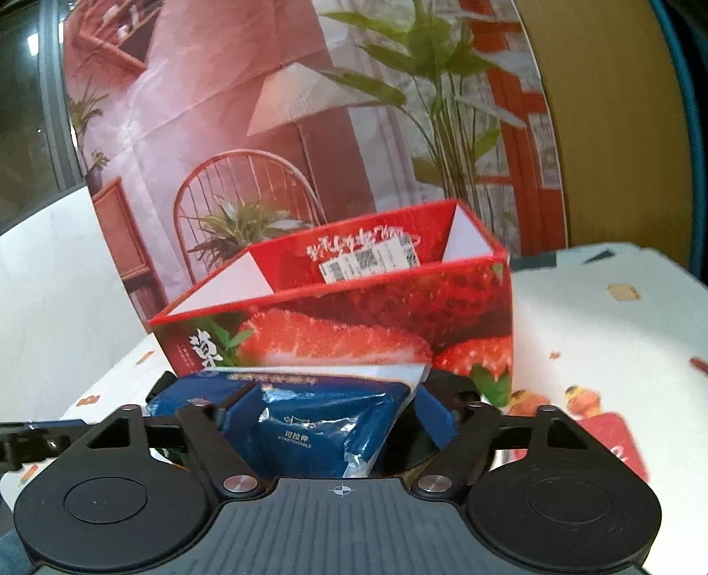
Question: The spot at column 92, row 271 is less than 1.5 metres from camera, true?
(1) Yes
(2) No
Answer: (1)

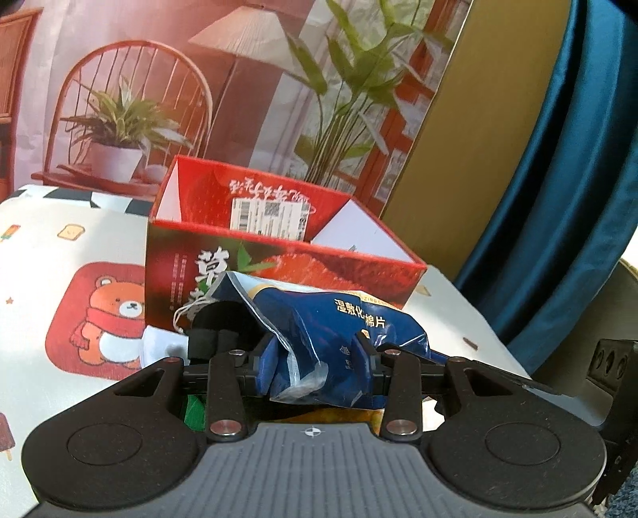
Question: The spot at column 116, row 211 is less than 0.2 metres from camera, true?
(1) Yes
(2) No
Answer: (2)

